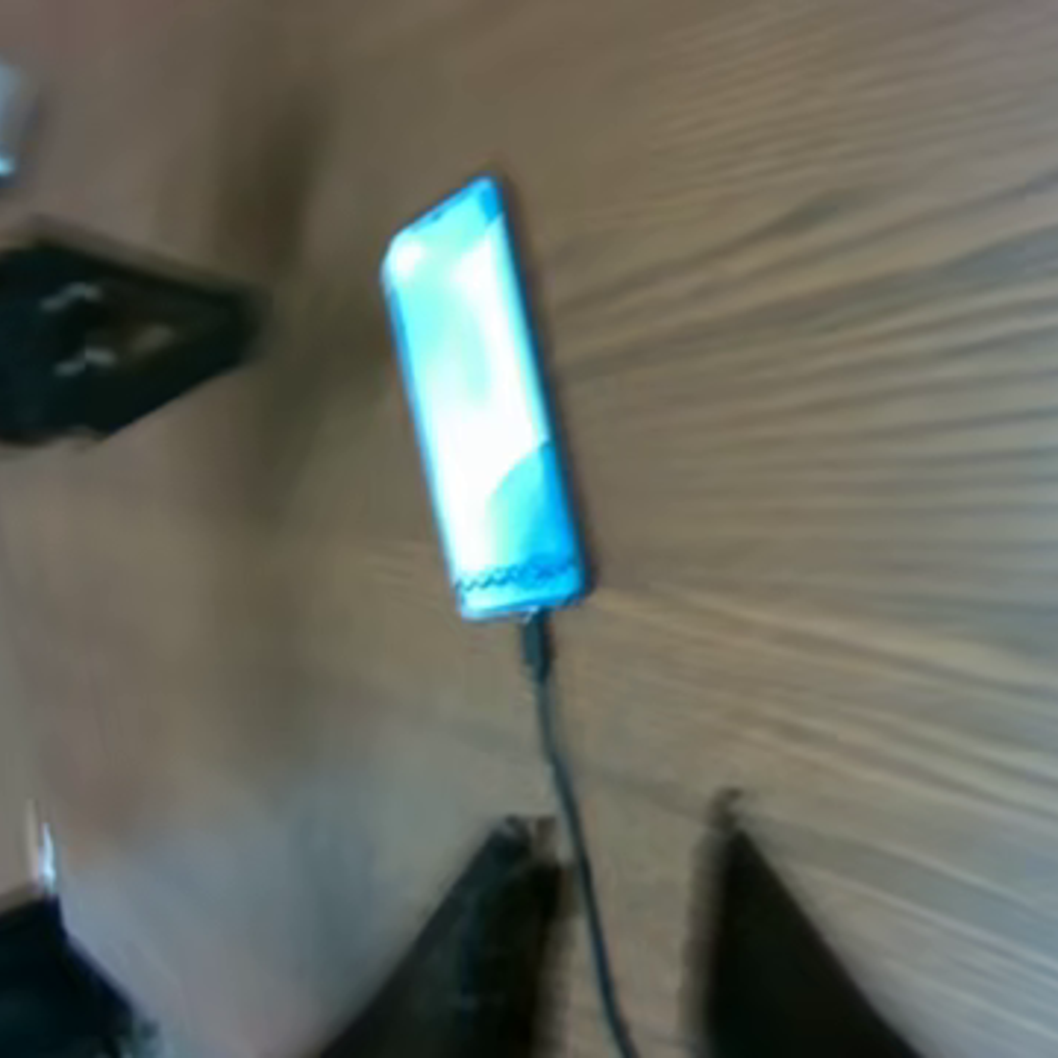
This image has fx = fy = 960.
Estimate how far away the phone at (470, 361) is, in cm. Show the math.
True size ≈ 15.8 cm
Edge pixels: (435, 208), (528, 612)
Apparent size = √((528 − 435)² + (612 − 208)²) = 415 px
Distance from the camera = focal length × true size ÷ apparent size = 960 × 15.8 ÷ 415 = 36.5 cm
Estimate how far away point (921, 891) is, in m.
0.280
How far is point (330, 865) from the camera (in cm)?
51.7
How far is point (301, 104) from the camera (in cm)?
43.0
